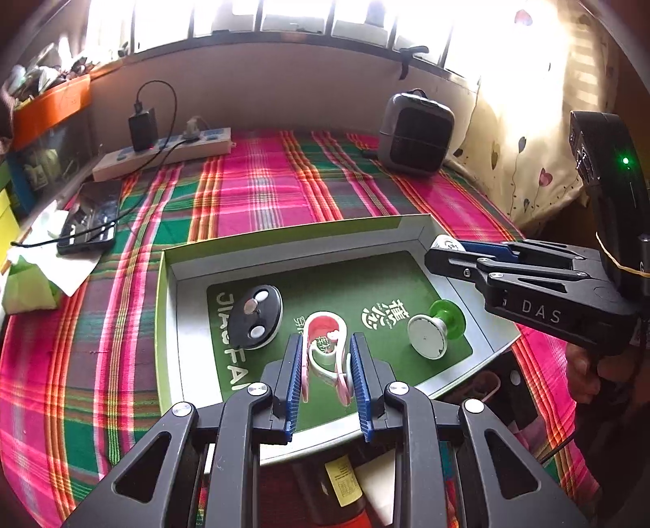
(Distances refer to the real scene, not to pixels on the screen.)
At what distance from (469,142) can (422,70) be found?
8.38 inches

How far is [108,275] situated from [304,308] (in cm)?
18.5

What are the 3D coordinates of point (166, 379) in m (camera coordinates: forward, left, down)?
(0.106, 0.084, 0.055)

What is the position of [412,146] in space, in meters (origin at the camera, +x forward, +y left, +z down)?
(0.331, -0.136, -0.200)

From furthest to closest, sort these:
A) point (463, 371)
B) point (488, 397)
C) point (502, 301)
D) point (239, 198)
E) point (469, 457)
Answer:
point (239, 198) > point (463, 371) > point (488, 397) > point (502, 301) > point (469, 457)

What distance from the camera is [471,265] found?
130 millimetres

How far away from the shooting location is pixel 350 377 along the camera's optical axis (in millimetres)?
106

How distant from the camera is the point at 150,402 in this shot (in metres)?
0.115

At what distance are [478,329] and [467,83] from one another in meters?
0.623

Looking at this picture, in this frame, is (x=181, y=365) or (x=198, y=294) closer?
(x=181, y=365)

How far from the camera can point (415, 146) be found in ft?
1.086

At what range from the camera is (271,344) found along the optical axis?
0.512 ft

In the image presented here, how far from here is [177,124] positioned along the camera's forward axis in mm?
377

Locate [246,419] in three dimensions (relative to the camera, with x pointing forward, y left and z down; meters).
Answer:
(0.062, 0.023, 0.042)

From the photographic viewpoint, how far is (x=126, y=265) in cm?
17.6

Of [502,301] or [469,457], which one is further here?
[502,301]

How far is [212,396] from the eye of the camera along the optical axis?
12.6cm

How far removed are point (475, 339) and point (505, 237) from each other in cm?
22.5

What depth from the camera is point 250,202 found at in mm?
254

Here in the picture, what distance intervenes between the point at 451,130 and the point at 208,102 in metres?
0.448

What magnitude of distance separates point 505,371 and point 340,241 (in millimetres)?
173

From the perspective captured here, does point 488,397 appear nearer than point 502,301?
No

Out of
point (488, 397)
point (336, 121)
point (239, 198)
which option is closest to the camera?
point (488, 397)
